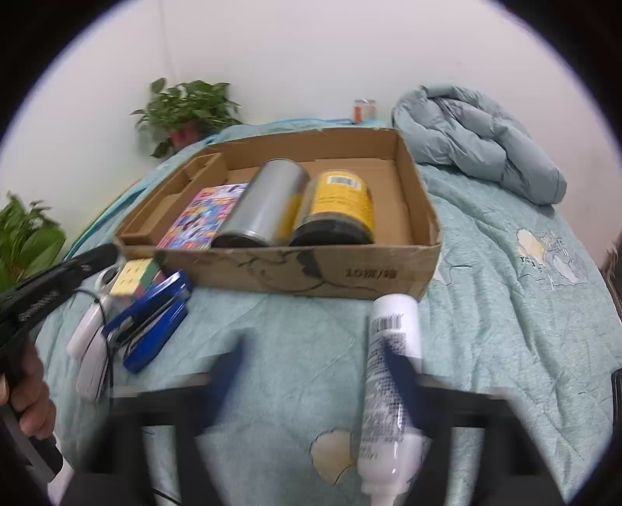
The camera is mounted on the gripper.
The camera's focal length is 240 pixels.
Which one's further back, pixel column 417, row 201 or pixel column 321, row 329? -> Pixel column 417, row 201
Estimate how far from the lens pixel column 426, row 331 is. -> ~21 cm
how far is it pixel column 370, row 329 to pixel column 259, row 253 -> ~12 cm
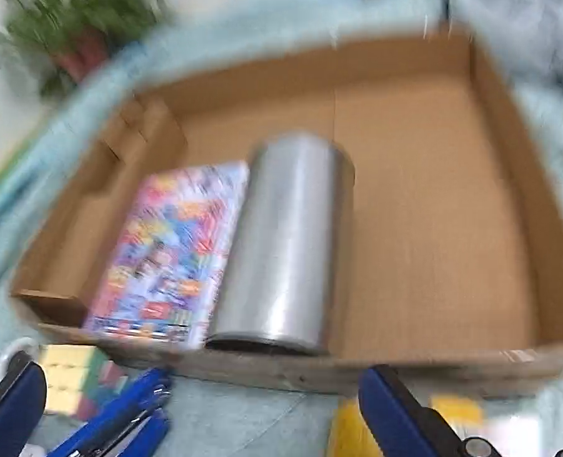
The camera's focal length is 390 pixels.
Which one's further back, pixel column 52, row 303 or pixel column 175, row 136? -> Pixel column 175, row 136
Estimate how far from the lens pixel column 100, row 218 is. -> ~35 cm
how far is it pixel column 402, row 128 to pixel column 248, row 324 -> ~27 cm
